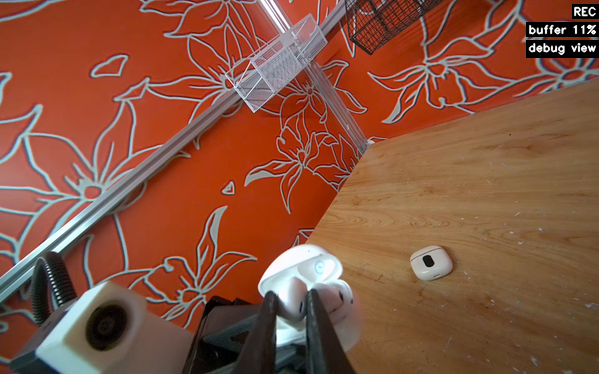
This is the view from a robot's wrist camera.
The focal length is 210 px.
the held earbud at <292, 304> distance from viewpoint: 83 mm
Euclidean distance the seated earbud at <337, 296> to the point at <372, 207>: 466 mm
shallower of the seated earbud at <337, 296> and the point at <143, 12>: The seated earbud at <337, 296>
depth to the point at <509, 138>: 397 mm
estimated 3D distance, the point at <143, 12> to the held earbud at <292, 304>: 717 mm
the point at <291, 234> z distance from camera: 667 mm
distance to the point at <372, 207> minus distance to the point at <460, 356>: 289 mm
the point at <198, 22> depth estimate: 581 mm
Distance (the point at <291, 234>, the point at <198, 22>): 631 mm
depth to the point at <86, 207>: 418 mm
